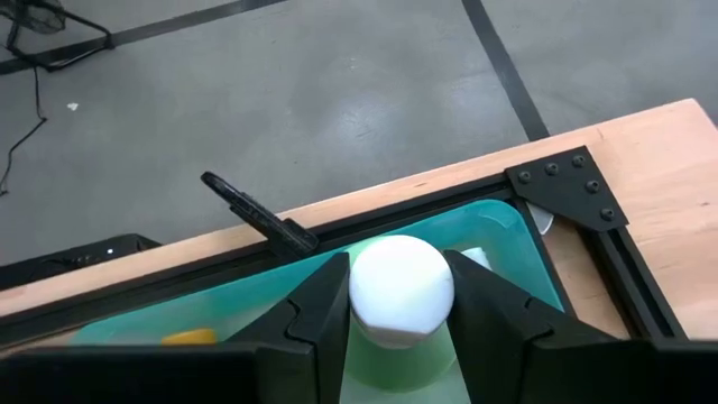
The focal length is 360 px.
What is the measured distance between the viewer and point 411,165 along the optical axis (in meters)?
1.176

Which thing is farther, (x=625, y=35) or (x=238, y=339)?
(x=625, y=35)

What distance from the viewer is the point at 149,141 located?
1.243 metres

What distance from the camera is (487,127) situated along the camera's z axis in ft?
3.964

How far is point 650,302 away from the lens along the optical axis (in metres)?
0.226

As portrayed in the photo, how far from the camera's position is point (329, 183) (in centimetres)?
116.7

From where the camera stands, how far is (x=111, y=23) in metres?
1.420

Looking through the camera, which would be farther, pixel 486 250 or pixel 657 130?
pixel 657 130

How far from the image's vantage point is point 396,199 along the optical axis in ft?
0.862

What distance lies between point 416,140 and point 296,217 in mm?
990

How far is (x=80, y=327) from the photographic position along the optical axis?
23.9 centimetres

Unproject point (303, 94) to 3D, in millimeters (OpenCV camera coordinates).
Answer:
(-220, -376, 1272)

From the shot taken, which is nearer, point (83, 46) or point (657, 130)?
point (657, 130)

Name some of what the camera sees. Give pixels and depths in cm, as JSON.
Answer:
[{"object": "translucent tray", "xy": [511, 229], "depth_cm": 21.0}, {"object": "round-capped green bottle", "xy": [399, 358], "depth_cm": 11.5}]

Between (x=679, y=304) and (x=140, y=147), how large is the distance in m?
1.424

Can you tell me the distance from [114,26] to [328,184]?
43.48 inches

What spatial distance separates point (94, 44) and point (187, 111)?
0.518 meters

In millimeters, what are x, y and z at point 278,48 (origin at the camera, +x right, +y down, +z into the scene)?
(-325, -568, 1342)
